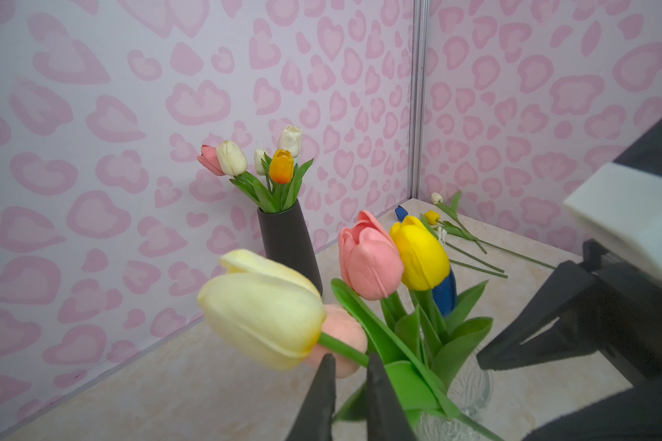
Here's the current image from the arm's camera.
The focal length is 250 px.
The green leaf at column 474, row 329 lies roughly 13.3 cm from the fingertips.
Measured against the claw, the black vase at column 284, row 232 lies left.
Looking through the wrist camera, the vertical separation between the gripper's forward line and the yellow tulip at column 424, row 255 is 0.3 cm up.
The alignment correction needed for the orange tulip at column 282, row 162 in the gripper's own frame is 8.2 cm left and 0.9 cm up.
The horizontal offset in the image from the tool tip to the yellow tulip at column 424, row 255 is 4.8 cm right.
For the fingertips to be even with the orange tulip at column 282, row 162, the arm must advance 26.1 cm.
